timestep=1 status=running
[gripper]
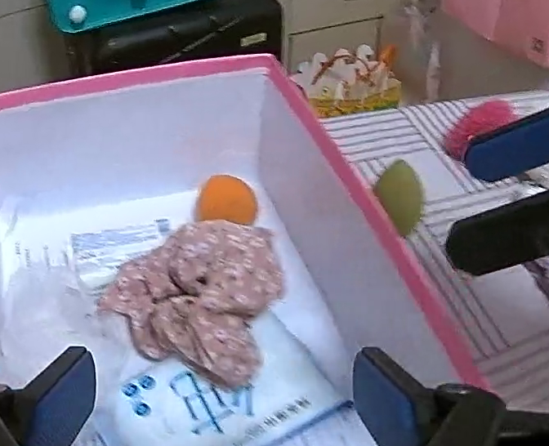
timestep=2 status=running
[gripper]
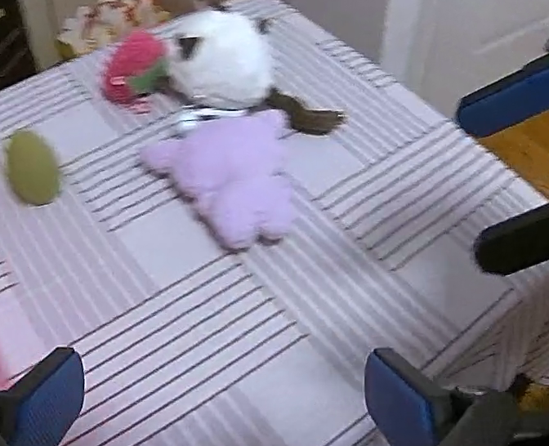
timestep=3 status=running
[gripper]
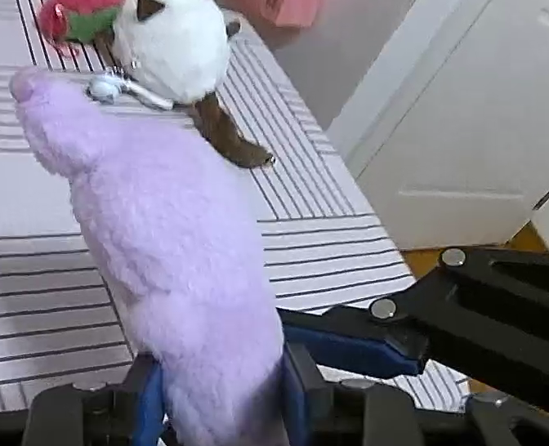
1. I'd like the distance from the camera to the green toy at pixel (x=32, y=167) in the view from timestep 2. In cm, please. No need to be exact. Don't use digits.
Thirty-eight centimetres
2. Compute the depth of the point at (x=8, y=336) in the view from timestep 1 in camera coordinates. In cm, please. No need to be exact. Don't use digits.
Thirty-two centimetres
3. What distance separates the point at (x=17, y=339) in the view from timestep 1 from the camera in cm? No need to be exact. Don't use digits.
Thirty-two centimetres
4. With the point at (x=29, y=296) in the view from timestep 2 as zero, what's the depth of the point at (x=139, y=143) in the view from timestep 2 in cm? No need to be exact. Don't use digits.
Nine centimetres
